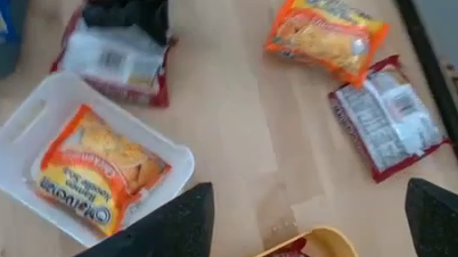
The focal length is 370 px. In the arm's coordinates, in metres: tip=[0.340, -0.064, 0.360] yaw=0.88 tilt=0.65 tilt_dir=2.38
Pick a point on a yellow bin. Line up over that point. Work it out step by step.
Yellow bin: pixel (329, 248)
Going straight down, the gripper lands at: (266, 238)
Error right in the image: about 0.074 m
Error up in the image: about -0.011 m
Image right, in the arm's axes = (cos(yaw), sin(yaw)) = (cos(0.88), sin(0.88)) = (0.637, 0.771)
Image up, in the arm's axes = (-sin(yaw), cos(yaw)) = (-0.771, 0.637)
Move = error right * image right + error up * image up = 0.074 * (0.637, 0.771) + (-0.011) * (-0.771, 0.637) = (0.056, 0.050) m
Goal = tip + move = (0.340, -0.064) + (0.056, 0.050) = (0.396, -0.014) m
Length of the move = sqrt(0.056^2 + 0.050^2) = 0.075 m
Lined up already (within 0.02 m)? 0.075 >= 0.02, so no
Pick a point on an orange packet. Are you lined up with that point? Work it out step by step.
Orange packet: pixel (325, 33)
Going straight down, the gripper lands at: (266, 238)
Error right in the image: about 0.072 m
Error up in the image: about 0.260 m
Image right, in the arm's axes = (cos(yaw), sin(yaw)) = (cos(0.88), sin(0.88)) = (0.637, 0.771)
Image up, in the arm's axes = (-sin(yaw), cos(yaw)) = (-0.771, 0.637)
Move = error right * image right + error up * image up = 0.072 * (0.637, 0.771) + 0.260 * (-0.771, 0.637) = (-0.155, 0.221) m
Goal = tip + move = (0.340, -0.064) + (-0.155, 0.221) = (0.185, 0.157) m
Length of the move = sqrt((-0.155)^2 + 0.221^2) = 0.270 m
Lined up (within 0.02 m)? 0.270 >= 0.02, so no
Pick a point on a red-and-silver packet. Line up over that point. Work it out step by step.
Red-and-silver packet: pixel (381, 112)
Going straight down, the gripper lands at: (266, 238)
Error right in the image: about 0.145 m
Error up in the image: about 0.159 m
Image right, in the arm's axes = (cos(yaw), sin(yaw)) = (cos(0.88), sin(0.88)) = (0.637, 0.771)
Image up, in the arm's axes = (-sin(yaw), cos(yaw)) = (-0.771, 0.637)
Move = error right * image right + error up * image up = 0.145 * (0.637, 0.771) + 0.159 * (-0.771, 0.637) = (-0.030, 0.213) m
Goal = tip + move = (0.340, -0.064) + (-0.030, 0.213) = (0.310, 0.149) m
Length of the move = sqrt((-0.030)^2 + 0.213^2) = 0.215 m
Lined up already (within 0.02 m)? 0.215 >= 0.02, so no
